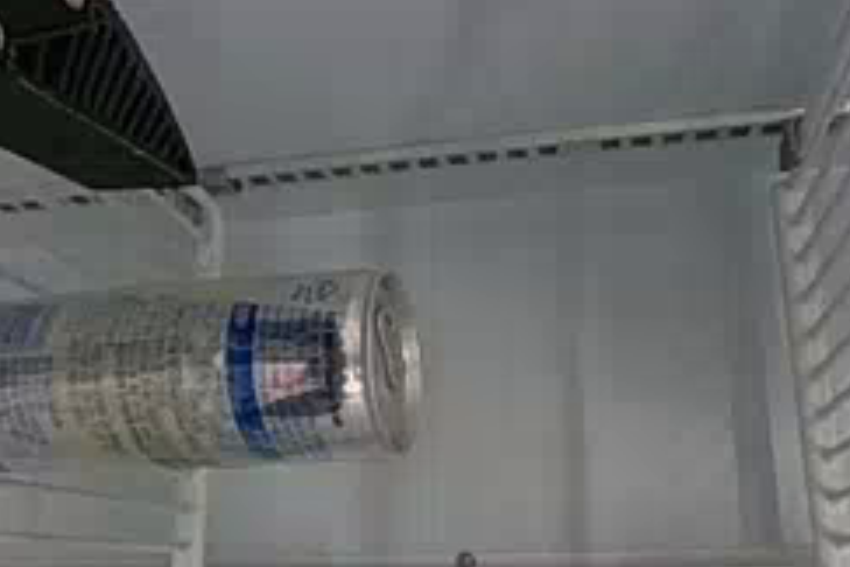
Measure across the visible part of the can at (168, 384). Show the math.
Actual span ≈ 5.0 cm
Edges: (161, 286), (174, 467)
Span in pixels = sqrt((174 - 161)^2 + (467 - 286)^2) = 181 px
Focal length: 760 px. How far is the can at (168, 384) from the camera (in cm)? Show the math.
Depth = focal length * actual span / span in pixels = 760 * 5.0 / 181 = 21.0 cm
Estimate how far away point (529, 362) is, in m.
0.370
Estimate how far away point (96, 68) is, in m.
0.137
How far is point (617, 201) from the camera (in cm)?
37.4
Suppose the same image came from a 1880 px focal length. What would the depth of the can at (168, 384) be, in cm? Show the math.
Depth = focal length * actual span / span in pixels = 1880 * 5.0 / 181 = 51.9 cm
